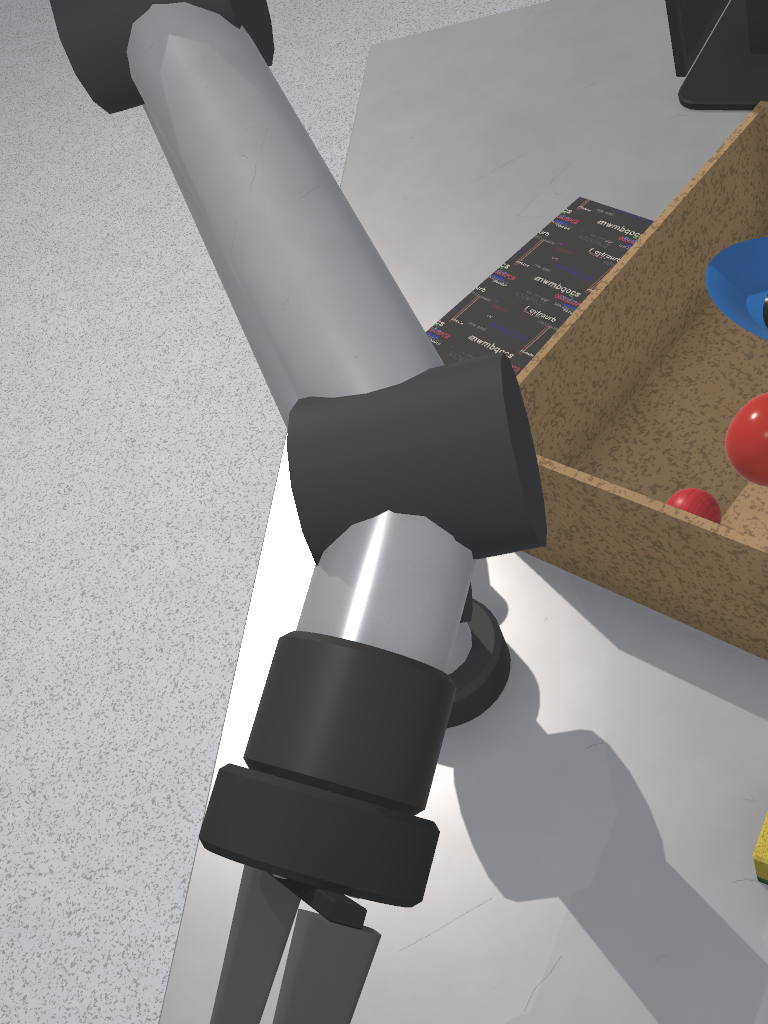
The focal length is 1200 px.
I'd like to know which is nearer the camera: the spot at pixel (481,20) or the spot at pixel (369,711).
Answer: The spot at pixel (369,711)
hey which is further back, the spot at pixel (587,608) or the spot at pixel (598,270)
Answer: The spot at pixel (598,270)
Estimate depth: the spot at pixel (39,430). Roughly is fine.
Answer: 237 centimeters
Based on this photo, what's the distance between the spot at pixel (755,305) and the spot at pixel (587,608)? Roughly is fine.
Answer: 27 centimeters
Please verify whether the lens is less than 45 centimeters from the spot at pixel (509,321).
Answer: No
If you stretched a string from the spot at pixel (509,321) straight to the spot at pixel (598,270), how long would it be? Roughly is fine.
Answer: 9 centimeters
